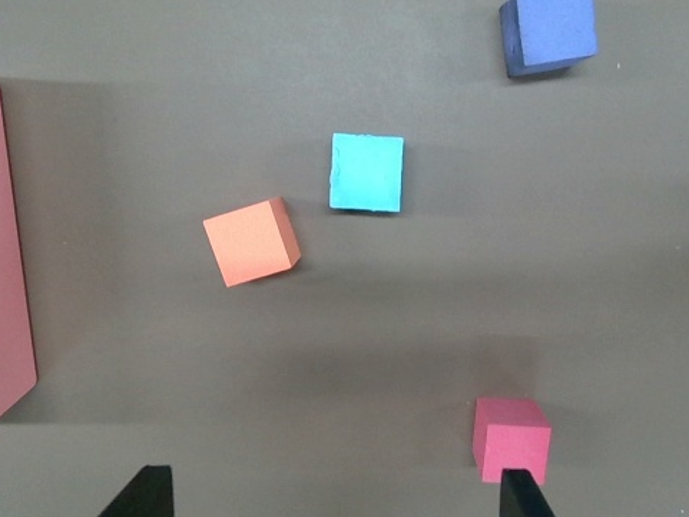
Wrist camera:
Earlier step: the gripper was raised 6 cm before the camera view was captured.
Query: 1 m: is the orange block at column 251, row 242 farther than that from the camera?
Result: Nope
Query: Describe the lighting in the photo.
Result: The lighting is soft and somewhat dim, with faint, diffuse shadows on the surface.
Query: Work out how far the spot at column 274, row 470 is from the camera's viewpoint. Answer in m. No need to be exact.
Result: 0.58 m
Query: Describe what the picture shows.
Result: Several colored blocks are spread out on a plain gray surface, with a larger pink object at the left edge and dark gripper tips at the bottom.
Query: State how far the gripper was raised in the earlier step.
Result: The gripper was raised 6 cm.
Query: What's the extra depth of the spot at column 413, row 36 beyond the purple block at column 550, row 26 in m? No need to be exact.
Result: 0.06 m
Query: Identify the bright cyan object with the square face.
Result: It is a small cyan block.
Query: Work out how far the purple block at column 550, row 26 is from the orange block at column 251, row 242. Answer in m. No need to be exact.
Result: 0.29 m
